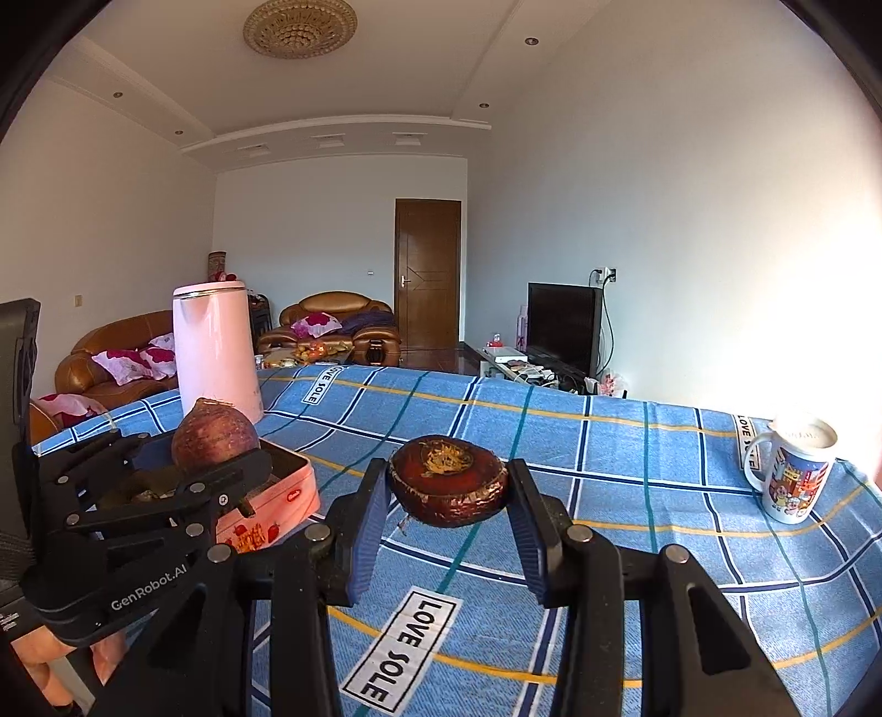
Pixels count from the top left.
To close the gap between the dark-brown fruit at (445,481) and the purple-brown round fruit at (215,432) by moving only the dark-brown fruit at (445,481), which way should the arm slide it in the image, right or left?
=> Left.
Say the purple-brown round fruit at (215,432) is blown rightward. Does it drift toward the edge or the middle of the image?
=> The middle.
